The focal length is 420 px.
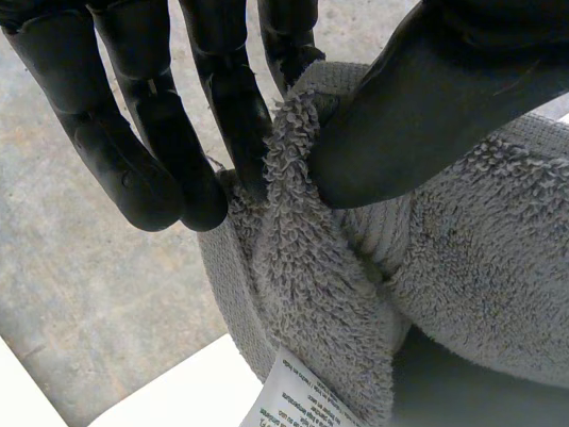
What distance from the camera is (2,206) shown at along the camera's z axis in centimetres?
57.8

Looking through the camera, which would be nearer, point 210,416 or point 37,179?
point 210,416

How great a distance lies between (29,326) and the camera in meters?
0.591

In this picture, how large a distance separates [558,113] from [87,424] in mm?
970

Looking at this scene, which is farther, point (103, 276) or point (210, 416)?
point (103, 276)

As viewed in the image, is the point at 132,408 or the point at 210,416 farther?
the point at 132,408

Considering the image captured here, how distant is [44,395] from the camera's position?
59.1 centimetres

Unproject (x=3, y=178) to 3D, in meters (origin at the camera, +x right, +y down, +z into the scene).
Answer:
(-0.398, -0.050, 0.577)

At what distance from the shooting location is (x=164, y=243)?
632 millimetres

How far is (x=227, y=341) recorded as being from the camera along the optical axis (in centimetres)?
62.5

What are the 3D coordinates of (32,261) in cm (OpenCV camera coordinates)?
(-36.7, 7.0, 59.0)

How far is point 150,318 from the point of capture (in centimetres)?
63.0

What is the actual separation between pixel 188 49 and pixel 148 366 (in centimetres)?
48.9

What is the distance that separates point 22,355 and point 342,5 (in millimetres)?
731

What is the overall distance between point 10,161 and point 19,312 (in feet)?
0.718

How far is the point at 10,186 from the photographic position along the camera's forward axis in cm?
58.0

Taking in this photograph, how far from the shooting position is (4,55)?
0.572 m

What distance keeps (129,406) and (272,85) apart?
0.530 metres

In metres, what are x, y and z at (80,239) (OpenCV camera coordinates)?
(-0.302, 0.038, 0.604)

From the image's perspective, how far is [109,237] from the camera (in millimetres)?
613

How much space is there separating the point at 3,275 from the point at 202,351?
0.310 m
